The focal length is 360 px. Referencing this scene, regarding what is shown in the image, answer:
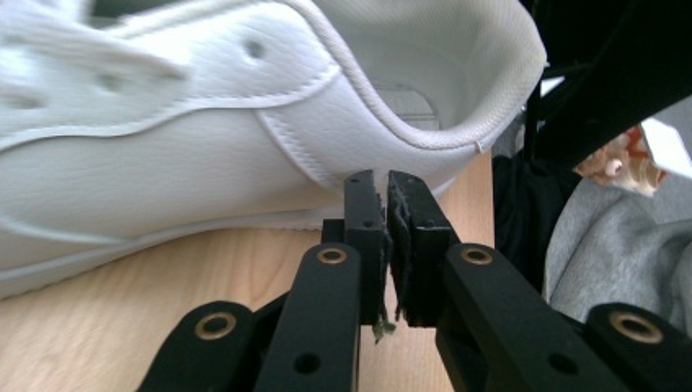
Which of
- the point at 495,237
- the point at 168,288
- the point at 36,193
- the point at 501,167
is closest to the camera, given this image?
the point at 36,193

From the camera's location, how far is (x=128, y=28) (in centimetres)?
7.5

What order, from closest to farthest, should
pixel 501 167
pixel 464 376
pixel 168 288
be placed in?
pixel 464 376, pixel 168 288, pixel 501 167

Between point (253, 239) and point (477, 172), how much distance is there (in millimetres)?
150

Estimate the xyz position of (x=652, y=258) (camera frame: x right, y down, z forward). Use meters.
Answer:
(0.173, 0.035, 0.198)

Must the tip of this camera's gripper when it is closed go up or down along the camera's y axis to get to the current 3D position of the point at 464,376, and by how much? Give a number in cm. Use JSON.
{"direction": "down", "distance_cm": 3.2}

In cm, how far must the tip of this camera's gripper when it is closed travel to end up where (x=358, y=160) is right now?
1.4

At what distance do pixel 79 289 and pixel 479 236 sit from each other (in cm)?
19.5

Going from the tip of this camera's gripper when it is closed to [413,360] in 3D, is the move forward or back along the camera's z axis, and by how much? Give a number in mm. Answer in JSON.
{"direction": "forward", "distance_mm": 52}

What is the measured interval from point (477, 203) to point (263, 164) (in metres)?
0.155

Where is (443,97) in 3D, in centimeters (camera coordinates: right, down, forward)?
(4.9, -5.0, 17.7)

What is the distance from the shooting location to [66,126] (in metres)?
0.081

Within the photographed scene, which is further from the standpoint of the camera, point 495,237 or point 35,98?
point 495,237

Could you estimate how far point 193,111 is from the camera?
0.088 meters

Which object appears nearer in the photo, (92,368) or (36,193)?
(36,193)

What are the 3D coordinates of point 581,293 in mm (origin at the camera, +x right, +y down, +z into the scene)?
(127, 52, 189)

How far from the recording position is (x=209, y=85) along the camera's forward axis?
0.086m

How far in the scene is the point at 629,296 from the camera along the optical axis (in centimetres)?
18.7

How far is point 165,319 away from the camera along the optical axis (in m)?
0.136

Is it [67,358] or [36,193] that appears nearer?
[36,193]

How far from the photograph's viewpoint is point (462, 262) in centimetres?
6.9

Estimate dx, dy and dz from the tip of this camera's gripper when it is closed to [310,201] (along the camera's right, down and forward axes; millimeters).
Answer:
(-23, 0, 26)

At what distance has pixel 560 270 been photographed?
0.204 metres

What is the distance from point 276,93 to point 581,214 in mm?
213

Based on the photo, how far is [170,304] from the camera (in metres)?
0.139

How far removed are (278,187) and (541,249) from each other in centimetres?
17.2
